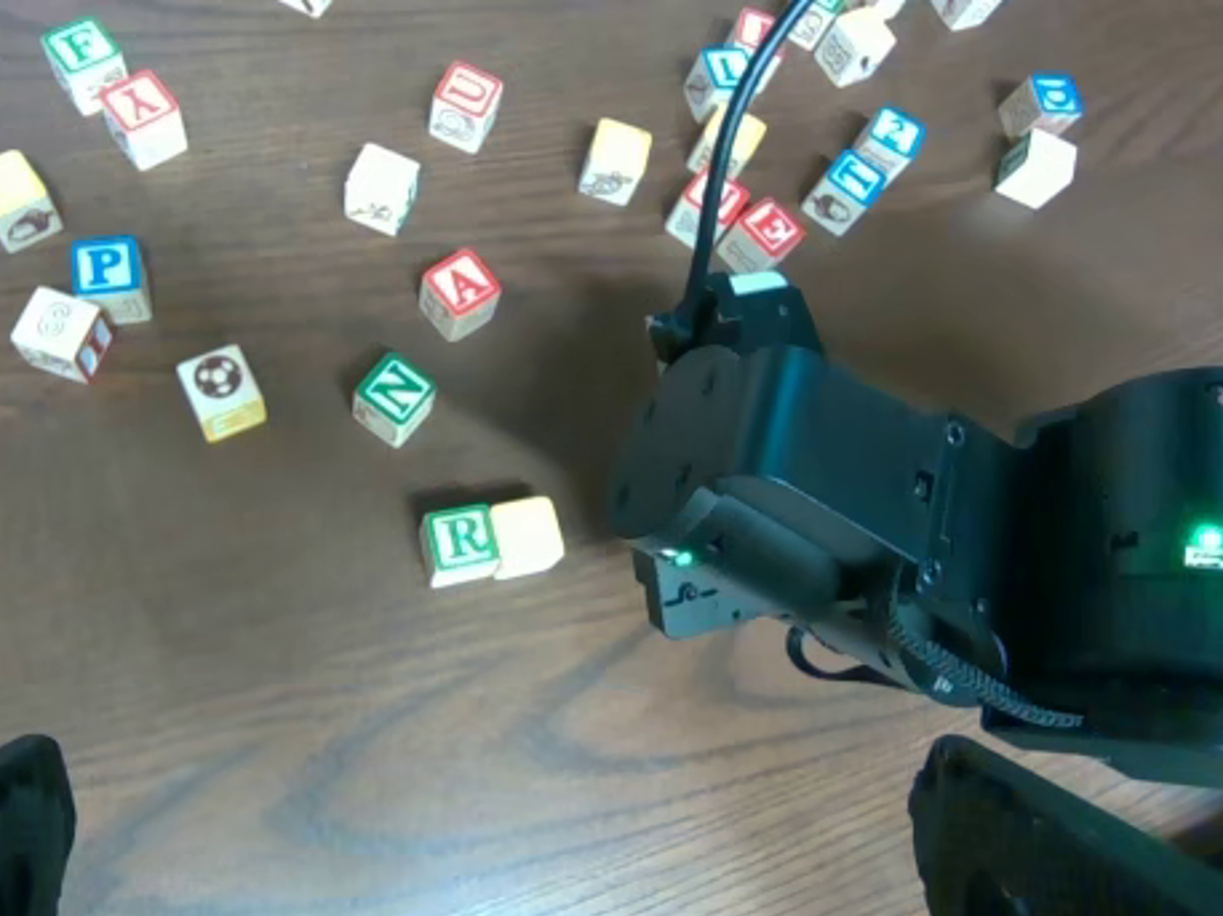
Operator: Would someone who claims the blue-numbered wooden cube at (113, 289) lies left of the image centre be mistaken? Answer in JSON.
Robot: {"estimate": "no"}
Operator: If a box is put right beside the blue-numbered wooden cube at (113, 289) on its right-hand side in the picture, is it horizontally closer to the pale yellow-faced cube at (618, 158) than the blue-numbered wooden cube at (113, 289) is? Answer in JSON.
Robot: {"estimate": "yes"}
